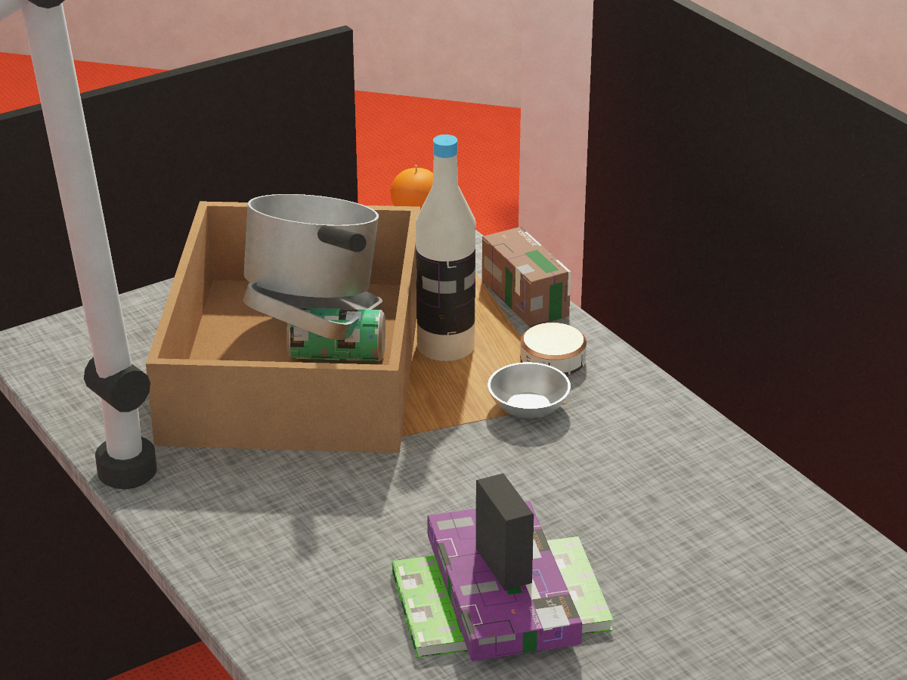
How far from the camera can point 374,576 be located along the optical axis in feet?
7.113

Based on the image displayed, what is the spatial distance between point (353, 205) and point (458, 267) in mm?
210

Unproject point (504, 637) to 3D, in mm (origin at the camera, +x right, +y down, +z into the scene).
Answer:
(53, 308, 2021)

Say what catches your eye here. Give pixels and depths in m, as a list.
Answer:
- bottle (445, 262): 2.453 m
- box (504, 531): 2.037 m

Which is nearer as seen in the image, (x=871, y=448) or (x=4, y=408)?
(x=871, y=448)

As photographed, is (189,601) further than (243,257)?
No

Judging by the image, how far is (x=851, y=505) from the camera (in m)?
2.753

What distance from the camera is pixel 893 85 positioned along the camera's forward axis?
4.905 meters

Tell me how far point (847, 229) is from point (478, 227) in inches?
83.53

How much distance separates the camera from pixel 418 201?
2.809 meters

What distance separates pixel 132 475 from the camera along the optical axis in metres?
2.291

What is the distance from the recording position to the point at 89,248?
212.8cm

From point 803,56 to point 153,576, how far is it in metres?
3.141

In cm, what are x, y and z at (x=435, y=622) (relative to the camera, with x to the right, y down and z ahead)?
(-1.9, 30.1, 208.1)

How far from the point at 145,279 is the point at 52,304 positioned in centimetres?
15.2

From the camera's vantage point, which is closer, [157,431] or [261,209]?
[157,431]

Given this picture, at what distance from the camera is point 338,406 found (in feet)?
7.645

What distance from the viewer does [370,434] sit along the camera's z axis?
2350 millimetres
